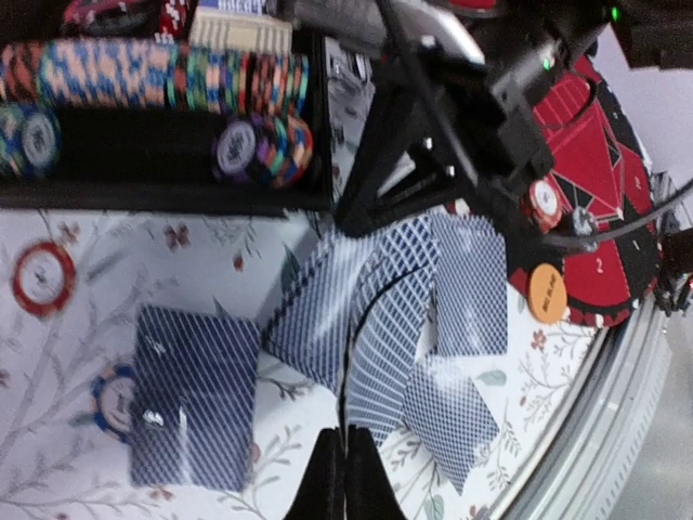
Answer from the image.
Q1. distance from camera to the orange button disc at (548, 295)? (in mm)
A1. 261 mm

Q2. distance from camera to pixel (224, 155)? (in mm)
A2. 183 mm

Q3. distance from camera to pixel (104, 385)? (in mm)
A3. 149 mm

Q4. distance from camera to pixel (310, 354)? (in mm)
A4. 185 mm

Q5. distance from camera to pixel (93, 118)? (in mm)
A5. 166 mm

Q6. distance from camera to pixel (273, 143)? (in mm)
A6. 174 mm

